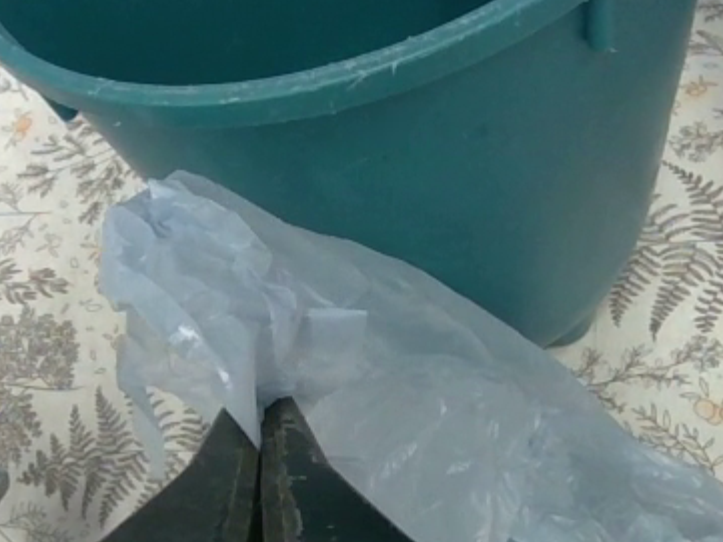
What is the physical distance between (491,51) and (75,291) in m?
0.397

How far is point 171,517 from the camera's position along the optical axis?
0.088 m

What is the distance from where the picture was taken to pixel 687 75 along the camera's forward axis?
49.6 cm

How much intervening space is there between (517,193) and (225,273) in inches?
5.50

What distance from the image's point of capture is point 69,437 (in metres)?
0.479

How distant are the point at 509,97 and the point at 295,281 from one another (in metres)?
0.093

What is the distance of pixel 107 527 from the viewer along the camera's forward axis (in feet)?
1.468

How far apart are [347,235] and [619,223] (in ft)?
0.428

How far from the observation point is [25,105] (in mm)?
614

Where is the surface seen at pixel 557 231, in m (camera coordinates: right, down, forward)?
(0.066, -0.013, 0.305)

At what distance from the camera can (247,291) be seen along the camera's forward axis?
14.5 centimetres

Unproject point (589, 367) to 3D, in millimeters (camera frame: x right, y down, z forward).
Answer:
(109, 47, 432)

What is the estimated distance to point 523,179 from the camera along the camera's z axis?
259 mm

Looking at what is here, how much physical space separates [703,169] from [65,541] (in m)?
0.390

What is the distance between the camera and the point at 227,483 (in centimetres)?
10.1

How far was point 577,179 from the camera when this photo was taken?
11.01 inches

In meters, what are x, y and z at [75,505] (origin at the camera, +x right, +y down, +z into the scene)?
(-0.158, 0.130, 0.459)

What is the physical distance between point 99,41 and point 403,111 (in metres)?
0.163
